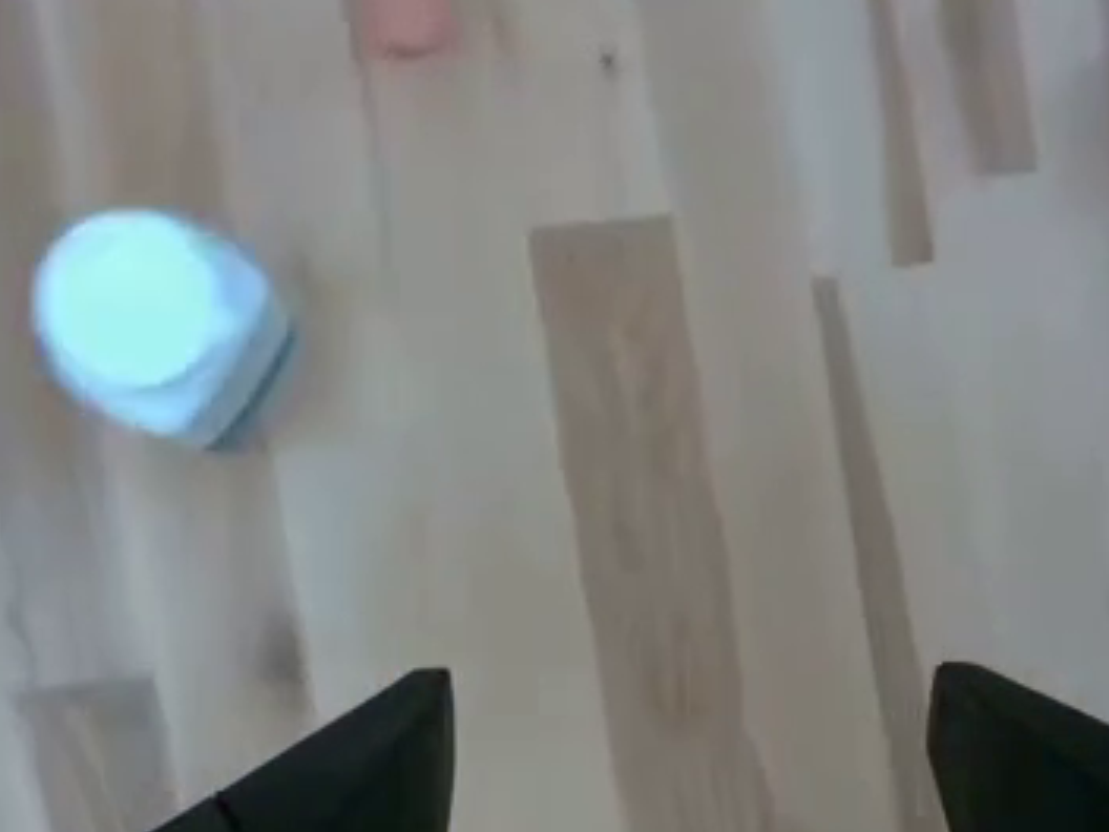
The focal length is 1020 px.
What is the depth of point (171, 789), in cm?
30.1
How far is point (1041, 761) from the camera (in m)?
0.08
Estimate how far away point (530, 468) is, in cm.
31.8
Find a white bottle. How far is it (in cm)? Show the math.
Location: (165, 326)
Edges: (111, 418), (204, 232)
Size in the image = √((204 − 111)² + (418 − 232)²) = 208 px
Actual size ≈ 4.9 cm
Depth = focal length × actual size / size in the image = 1020 × 4.9 / 208 = 24.0 cm
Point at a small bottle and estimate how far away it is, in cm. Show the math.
Location: (411, 33)
Edges: (363, 9), (452, 9)
Size in the image = 452 − 363 = 89 px
Actual size ≈ 2.7 cm
Depth = focal length × actual size / size in the image = 1020 × 2.7 / 89 = 30.9 cm
